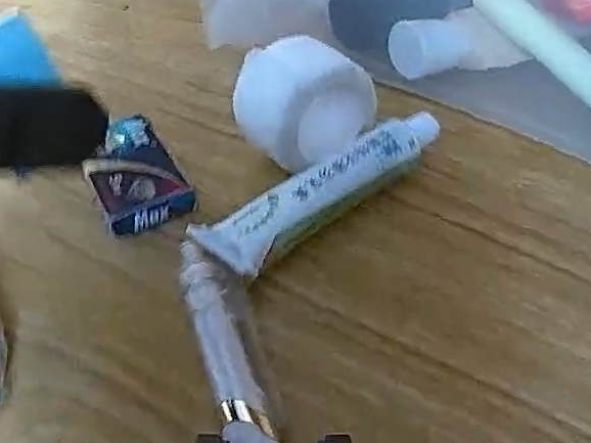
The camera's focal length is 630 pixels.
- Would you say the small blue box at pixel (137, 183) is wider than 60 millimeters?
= No.
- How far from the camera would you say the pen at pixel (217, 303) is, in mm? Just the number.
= 144
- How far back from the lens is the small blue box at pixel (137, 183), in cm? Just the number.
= 18.3
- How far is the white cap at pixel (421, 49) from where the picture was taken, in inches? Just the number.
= 7.7
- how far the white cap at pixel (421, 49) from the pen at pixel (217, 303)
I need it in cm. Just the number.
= 11.9
